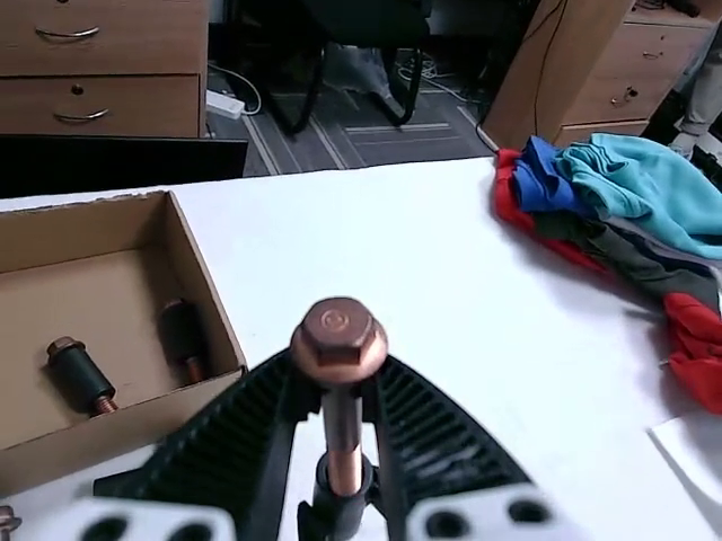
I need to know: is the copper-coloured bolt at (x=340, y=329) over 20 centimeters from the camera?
no
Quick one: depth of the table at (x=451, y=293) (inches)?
16.7 inches
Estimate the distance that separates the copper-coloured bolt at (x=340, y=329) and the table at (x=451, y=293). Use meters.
0.317 meters
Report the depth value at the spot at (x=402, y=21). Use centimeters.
160.7 centimeters
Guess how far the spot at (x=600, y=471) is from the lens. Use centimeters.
34.2 centimeters
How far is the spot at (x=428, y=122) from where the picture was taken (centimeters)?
198.9 centimeters
